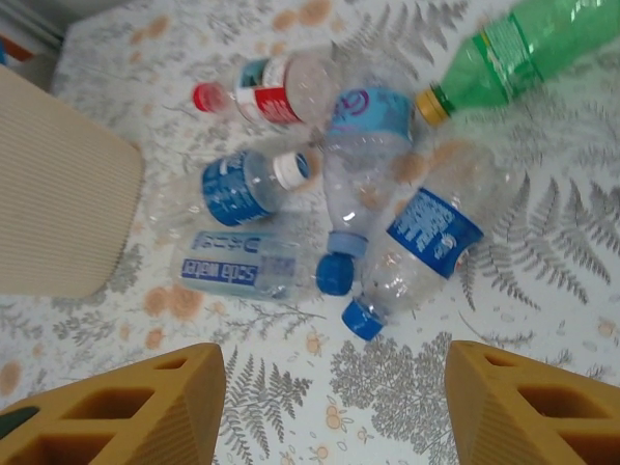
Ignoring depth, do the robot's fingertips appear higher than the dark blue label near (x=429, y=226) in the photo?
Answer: No.
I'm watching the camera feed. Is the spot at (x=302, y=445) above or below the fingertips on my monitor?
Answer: Below.
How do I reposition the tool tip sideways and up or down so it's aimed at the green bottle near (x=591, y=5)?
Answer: 6.8 inches right; 3.1 inches up.
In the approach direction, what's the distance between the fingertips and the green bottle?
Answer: Approximately 9.3 inches.
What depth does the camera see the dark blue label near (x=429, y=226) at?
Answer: Approximately 10.7 inches.
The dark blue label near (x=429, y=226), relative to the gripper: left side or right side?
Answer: Right.
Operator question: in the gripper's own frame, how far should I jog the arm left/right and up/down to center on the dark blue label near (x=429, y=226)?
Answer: 2.5 inches right; 2.2 inches down.
